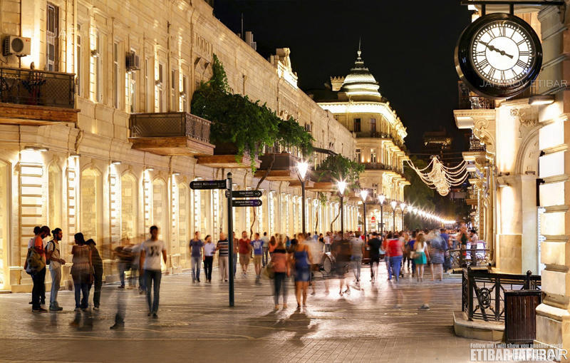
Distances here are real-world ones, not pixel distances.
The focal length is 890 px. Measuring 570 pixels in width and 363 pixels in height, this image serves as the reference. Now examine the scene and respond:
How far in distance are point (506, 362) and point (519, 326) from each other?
1252 mm

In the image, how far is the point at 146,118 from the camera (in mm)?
30578

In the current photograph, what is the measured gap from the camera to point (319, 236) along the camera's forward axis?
139 ft

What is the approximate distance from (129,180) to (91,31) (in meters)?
5.76

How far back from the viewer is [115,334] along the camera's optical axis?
14.6 meters

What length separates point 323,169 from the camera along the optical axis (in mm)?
64875

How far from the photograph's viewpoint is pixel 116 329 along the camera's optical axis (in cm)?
1530

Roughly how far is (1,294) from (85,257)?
560cm

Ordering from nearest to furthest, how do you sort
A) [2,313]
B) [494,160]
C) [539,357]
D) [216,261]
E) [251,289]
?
[539,357], [2,313], [251,289], [494,160], [216,261]

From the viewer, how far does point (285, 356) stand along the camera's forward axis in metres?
12.2

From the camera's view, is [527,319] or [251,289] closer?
[527,319]

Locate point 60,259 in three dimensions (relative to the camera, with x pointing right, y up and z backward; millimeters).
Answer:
(-4697, -1638, -18547)

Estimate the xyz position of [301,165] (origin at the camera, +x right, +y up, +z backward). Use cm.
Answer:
(60, 58, -3309)

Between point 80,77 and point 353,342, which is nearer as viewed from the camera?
point 353,342

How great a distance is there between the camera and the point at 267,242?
38062 millimetres

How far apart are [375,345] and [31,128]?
44.1 ft

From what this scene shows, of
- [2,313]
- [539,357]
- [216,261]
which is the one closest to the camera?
[539,357]

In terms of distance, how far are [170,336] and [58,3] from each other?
45.1 ft

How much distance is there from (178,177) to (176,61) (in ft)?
15.1

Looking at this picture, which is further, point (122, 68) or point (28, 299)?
point (122, 68)

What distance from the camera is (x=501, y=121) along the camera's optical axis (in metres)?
27.0

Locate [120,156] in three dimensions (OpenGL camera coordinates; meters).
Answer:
(-5.44, 0.83, -29.42)

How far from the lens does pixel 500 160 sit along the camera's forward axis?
27000 millimetres
